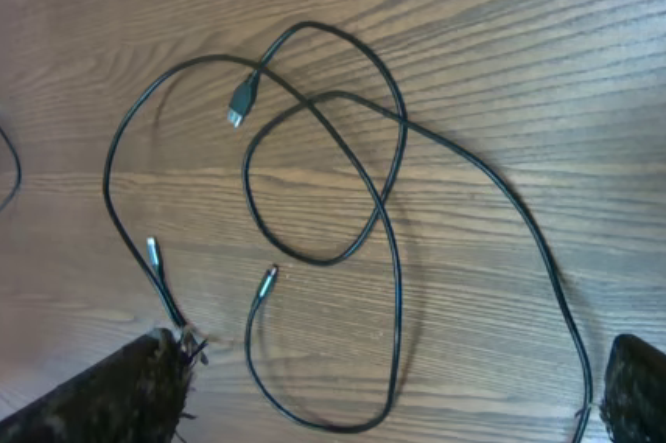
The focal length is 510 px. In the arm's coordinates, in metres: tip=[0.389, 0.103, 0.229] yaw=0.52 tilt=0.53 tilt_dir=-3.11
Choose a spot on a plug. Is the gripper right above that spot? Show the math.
Plug: at (243, 98)
Spot straight below the gripper: (588, 166)
Gap right in the picture ≈ -0.272 m
Gap up in the picture ≈ 0.035 m
Picture right, in the arm's axes = (cos(yaw), sin(yaw)) = (cos(0.52), sin(0.52)) = (0.868, 0.497)
Picture up, in the arm's axes = (-sin(yaw), cos(yaw)) = (-0.497, 0.868)
Move = gap right × picture right + gap up × picture up = -0.272 × (0.868, 0.497) + 0.035 × (-0.497, 0.868) = (-0.253, -0.105) m
New position = tip + move = (0.389, 0.103) + (-0.253, -0.105) = (0.136, -0.002) m
Length of the move = √((-0.253)² + (-0.105)²) = 0.274 m
Lined up (within 0.02 m)? 0.274 ≥ 0.02, so no
